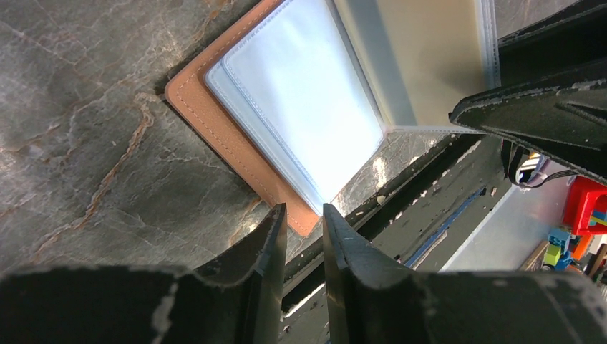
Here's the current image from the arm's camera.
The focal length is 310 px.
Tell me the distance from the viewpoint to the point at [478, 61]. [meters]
Approximately 0.127 m
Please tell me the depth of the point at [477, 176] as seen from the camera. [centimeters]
Approximately 31.4 cm
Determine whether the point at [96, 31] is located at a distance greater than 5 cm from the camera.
Yes
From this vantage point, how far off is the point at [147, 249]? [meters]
Approximately 0.124 m
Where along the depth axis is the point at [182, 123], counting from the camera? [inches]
Approximately 4.7 in
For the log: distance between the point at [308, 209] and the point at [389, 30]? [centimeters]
Approximately 9.4 cm
